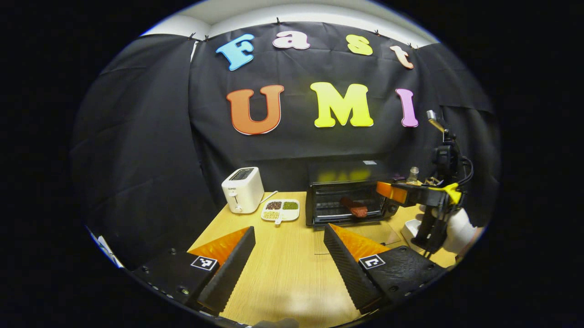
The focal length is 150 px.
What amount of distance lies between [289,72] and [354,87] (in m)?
0.369

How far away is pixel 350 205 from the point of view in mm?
459

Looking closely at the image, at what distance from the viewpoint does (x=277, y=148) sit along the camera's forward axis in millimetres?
741

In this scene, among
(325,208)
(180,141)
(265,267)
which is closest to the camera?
(265,267)

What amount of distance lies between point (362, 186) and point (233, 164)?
637 millimetres

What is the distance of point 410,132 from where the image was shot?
0.653 meters

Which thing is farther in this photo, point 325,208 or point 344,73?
point 344,73

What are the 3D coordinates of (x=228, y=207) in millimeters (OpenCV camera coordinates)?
(-282, 209, 597)

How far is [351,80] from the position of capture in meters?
0.631

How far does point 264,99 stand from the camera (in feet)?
2.210

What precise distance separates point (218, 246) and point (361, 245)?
0.386 ft

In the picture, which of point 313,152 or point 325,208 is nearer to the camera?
point 325,208

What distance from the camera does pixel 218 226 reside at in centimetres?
46.3

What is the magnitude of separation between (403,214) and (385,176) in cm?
23.7

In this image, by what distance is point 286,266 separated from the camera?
30.8 cm

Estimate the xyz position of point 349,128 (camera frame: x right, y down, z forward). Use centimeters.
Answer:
(31.3, -23.3, 69.8)

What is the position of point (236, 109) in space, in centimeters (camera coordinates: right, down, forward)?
(-28.0, -34.4, 66.8)

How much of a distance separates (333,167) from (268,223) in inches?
13.28

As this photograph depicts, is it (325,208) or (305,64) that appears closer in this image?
(325,208)

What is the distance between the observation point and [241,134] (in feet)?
2.333

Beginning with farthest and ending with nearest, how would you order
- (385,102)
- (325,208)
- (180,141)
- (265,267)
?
1. (385,102)
2. (180,141)
3. (325,208)
4. (265,267)

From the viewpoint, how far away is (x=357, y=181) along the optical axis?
385mm

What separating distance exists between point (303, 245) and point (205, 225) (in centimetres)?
64.5
